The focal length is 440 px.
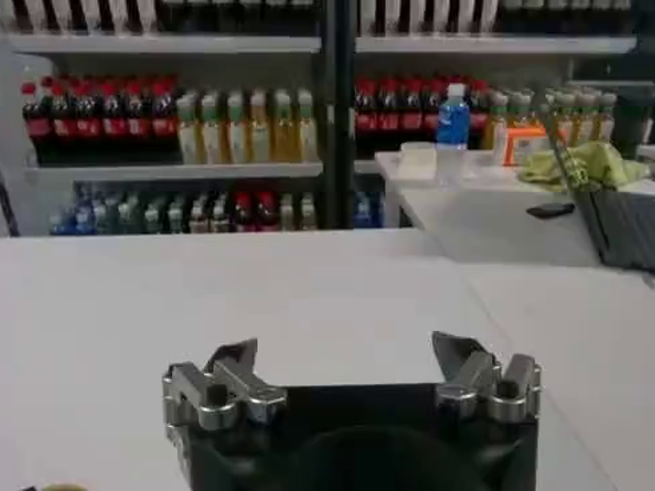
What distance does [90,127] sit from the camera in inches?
51.73

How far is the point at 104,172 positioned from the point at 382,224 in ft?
2.86

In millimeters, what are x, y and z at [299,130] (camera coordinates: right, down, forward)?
(-85, -354, 1367)

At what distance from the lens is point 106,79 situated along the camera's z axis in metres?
1.41

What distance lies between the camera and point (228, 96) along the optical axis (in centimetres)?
140.7

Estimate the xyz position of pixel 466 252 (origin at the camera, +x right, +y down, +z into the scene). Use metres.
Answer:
(0.200, 0.011, 0.631)

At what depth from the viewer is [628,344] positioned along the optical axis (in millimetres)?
426

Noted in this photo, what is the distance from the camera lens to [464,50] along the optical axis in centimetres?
134.2

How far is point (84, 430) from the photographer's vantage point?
1.102ft

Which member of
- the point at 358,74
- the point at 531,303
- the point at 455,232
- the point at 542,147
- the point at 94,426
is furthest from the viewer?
the point at 358,74

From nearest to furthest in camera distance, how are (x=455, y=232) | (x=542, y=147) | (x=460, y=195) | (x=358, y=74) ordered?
(x=455, y=232)
(x=460, y=195)
(x=542, y=147)
(x=358, y=74)

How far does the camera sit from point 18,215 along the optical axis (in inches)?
52.24

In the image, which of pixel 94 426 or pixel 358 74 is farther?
pixel 358 74

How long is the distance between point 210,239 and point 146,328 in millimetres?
239

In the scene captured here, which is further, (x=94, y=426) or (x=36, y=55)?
(x=36, y=55)

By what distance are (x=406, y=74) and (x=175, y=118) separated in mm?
795

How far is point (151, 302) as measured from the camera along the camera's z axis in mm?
509

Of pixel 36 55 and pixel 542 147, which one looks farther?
pixel 36 55

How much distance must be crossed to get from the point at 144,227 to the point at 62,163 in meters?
0.30

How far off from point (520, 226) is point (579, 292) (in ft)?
0.74

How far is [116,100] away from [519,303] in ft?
4.16

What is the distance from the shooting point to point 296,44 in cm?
128.6

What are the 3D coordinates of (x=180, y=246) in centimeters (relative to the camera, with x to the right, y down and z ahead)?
(-21.5, 0.1, 65.3)
